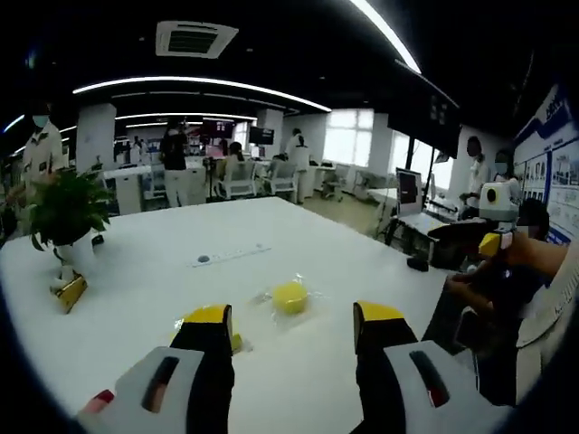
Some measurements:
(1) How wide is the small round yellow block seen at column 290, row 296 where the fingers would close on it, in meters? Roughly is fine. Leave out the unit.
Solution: 0.08
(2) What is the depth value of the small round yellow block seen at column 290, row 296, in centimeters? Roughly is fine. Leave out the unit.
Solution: 41
